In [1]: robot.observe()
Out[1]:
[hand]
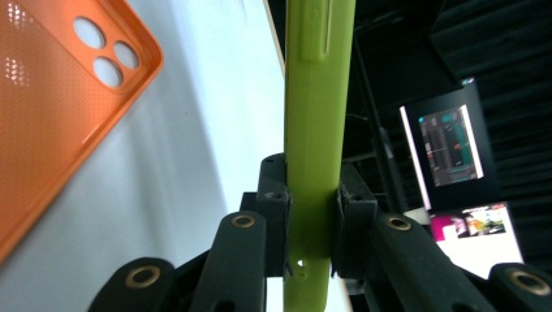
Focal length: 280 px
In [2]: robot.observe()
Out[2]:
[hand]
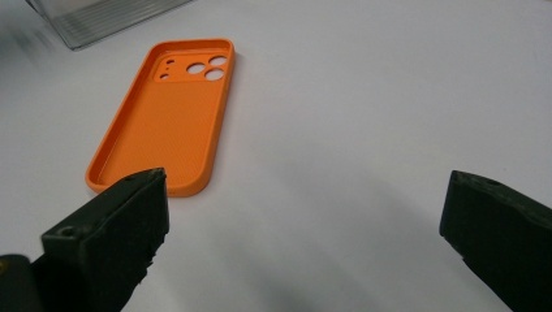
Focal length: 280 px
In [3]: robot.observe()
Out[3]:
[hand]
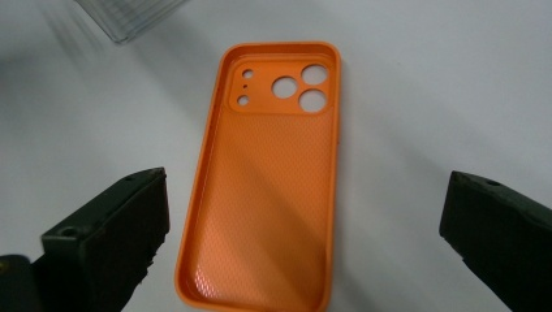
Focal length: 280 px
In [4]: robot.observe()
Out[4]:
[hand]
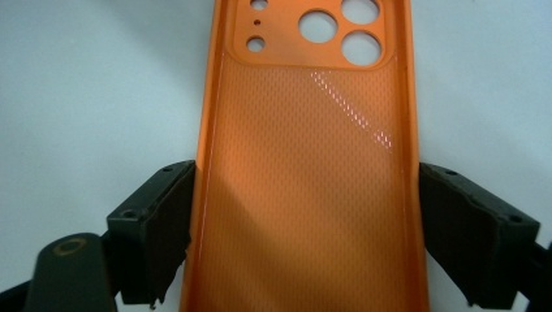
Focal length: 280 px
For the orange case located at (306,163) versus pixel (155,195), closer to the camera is pixel (155,195).
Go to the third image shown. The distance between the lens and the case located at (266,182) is 15.6 centimetres.
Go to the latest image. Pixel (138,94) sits 11.4 centimetres from the camera.
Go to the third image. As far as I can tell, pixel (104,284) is 5.8 centimetres from the camera.
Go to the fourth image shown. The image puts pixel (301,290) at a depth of 8.1 centimetres.
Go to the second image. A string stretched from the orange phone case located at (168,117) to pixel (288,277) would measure 14.1 centimetres.
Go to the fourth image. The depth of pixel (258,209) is 8.7 centimetres.
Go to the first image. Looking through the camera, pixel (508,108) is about 145.8 centimetres away.
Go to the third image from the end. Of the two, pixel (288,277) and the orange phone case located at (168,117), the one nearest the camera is pixel (288,277).
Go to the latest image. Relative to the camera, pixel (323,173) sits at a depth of 8.9 centimetres.
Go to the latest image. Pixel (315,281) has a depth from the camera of 8.1 centimetres.
